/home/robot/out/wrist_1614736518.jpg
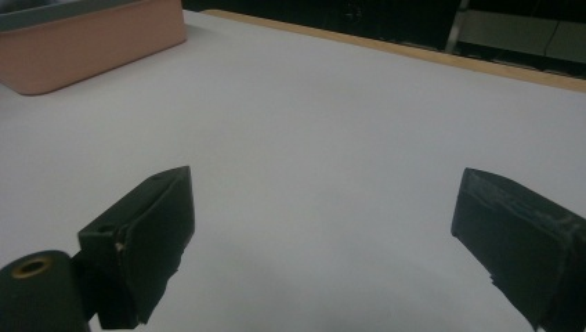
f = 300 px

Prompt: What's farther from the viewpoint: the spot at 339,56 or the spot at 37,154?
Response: The spot at 339,56

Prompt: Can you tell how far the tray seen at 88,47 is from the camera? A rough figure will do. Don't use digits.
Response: Three hundred seventy-two millimetres

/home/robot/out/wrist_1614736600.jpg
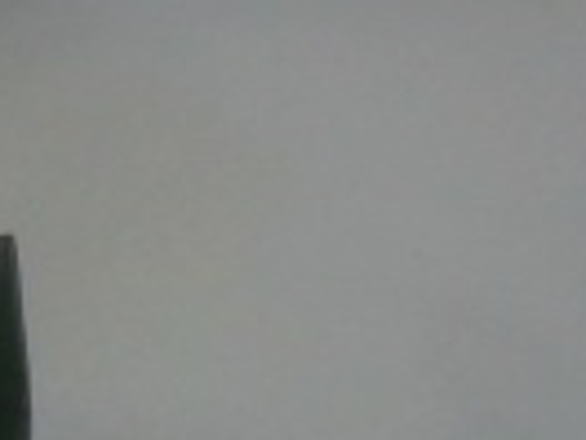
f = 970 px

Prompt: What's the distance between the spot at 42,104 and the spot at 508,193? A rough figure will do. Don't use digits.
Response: One hundred forty-six millimetres

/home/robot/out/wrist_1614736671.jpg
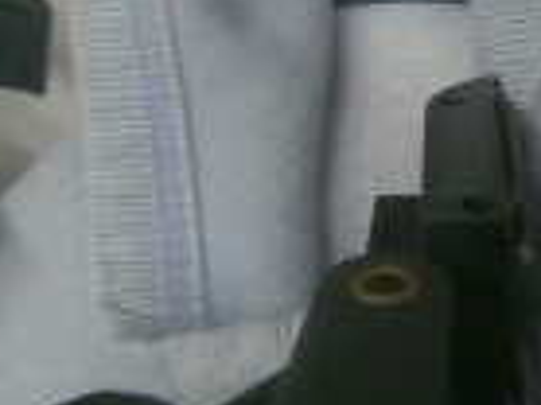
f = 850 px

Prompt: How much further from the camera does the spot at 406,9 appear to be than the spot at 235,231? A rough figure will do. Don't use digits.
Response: Twenty-eight millimetres

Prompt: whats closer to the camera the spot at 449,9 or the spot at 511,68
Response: The spot at 511,68

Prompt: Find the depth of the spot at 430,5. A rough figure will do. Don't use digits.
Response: One hundred fifty-five millimetres

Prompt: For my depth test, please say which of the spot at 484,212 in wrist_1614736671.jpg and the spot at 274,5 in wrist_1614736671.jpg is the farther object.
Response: The spot at 274,5 in wrist_1614736671.jpg

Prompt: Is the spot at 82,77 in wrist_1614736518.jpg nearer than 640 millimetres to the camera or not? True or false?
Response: True

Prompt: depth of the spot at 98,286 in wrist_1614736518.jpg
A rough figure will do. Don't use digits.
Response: Sixty millimetres

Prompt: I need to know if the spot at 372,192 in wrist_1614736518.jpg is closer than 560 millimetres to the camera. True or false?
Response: True

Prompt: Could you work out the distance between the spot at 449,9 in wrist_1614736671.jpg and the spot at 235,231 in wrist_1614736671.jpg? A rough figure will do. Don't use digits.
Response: Sixty millimetres

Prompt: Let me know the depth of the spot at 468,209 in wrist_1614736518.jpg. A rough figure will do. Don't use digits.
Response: Eighty-three millimetres

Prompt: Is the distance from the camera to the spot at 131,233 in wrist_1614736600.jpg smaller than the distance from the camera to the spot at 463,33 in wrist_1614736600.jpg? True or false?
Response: True

